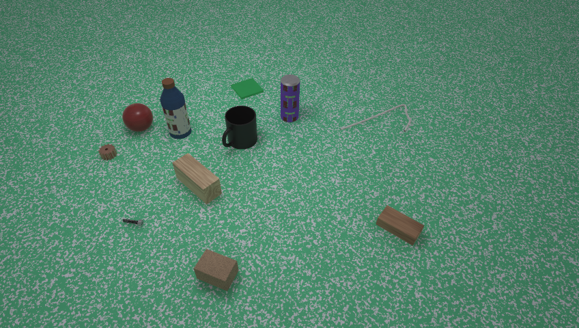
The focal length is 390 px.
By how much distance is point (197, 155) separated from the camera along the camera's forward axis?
1.031 metres

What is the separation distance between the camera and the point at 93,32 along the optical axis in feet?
4.851

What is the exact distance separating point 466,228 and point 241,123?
24.81 inches

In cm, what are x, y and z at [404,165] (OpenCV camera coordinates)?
(30.1, 0.4, 101.5)

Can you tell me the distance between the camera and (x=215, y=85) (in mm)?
1250

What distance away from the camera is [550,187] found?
969mm

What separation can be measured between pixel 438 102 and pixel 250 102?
1.907 ft

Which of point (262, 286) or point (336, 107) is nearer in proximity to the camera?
point (262, 286)

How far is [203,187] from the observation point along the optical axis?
0.883 m

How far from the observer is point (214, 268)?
0.759 m

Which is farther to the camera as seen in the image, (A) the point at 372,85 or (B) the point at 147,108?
(A) the point at 372,85

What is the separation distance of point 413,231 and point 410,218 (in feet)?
0.112

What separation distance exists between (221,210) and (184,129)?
284 mm

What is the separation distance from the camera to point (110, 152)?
100.4 cm

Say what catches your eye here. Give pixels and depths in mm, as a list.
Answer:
- bottle (175, 110): 1004 mm
- block (197, 178): 901 mm
- box (216, 269): 757 mm
- tile (246, 88): 1229 mm

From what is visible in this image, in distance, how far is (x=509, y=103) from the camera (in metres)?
1.205

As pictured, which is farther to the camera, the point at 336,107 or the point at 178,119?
the point at 336,107

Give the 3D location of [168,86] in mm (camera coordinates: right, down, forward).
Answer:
(-302, -193, 967)
